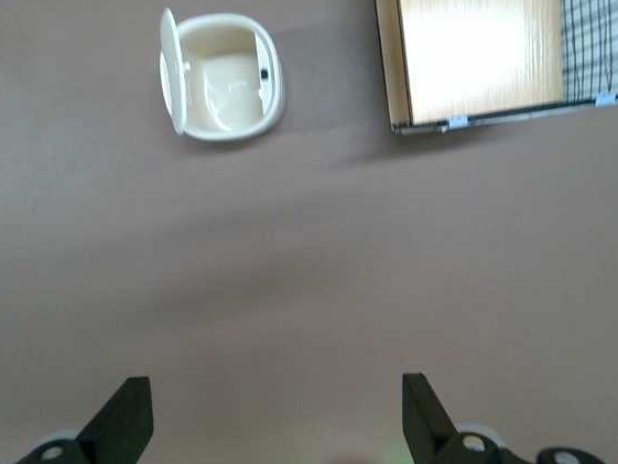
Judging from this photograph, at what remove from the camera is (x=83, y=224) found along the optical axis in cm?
64.5

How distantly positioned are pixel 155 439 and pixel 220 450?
113mm

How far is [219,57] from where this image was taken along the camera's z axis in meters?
0.575

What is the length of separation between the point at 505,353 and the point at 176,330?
0.521m

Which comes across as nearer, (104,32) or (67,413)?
(104,32)

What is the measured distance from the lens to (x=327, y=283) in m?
0.652

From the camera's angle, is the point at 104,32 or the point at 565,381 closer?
the point at 104,32

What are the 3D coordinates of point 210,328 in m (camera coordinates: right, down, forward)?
(-0.156, 0.154, 0.677)

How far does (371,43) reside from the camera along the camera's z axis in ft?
1.875

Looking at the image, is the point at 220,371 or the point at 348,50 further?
the point at 220,371

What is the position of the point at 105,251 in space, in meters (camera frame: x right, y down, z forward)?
(-0.316, 0.031, 0.654)

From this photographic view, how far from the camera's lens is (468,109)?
43.2 centimetres

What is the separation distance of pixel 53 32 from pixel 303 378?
63.3 centimetres

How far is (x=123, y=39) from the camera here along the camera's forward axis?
1.911 feet

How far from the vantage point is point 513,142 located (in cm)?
59.4

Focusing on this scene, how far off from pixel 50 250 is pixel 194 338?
0.865 feet

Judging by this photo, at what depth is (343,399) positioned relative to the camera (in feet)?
2.285

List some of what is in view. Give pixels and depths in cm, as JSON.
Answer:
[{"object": "trash can", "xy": [223, 77], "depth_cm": 58.4}]
